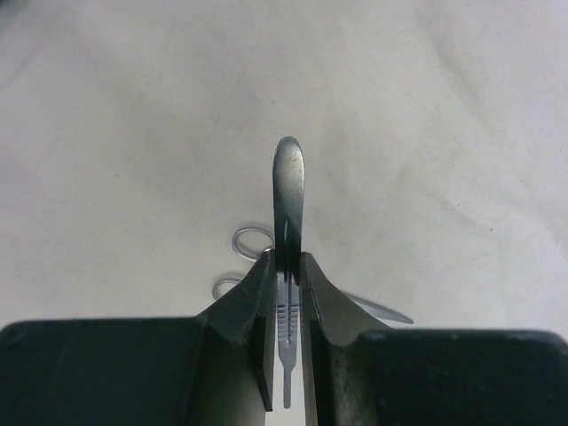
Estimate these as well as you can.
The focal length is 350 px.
Q: distance from camera to pixel (x=410, y=212)?
A: 19.5 cm
Q: When you look at this photo, can you tell me which of the two, pixel (x=282, y=319) or pixel (x=528, y=244), is positioned farther away from the camera that took it?
A: pixel (x=528, y=244)
Q: am i right that pixel (x=120, y=272) is further from camera than pixel (x=309, y=68)
A: yes
Q: What distance separates pixel (x=528, y=244) from pixel (x=398, y=164)?
A: 9.4 cm
Q: Roughly how far is pixel (x=309, y=68) from pixel (x=282, y=319) in the actual scene?
A: 12.0 cm
Q: how far apart pixel (x=410, y=212) and pixel (x=410, y=72)
A: 7.3 cm
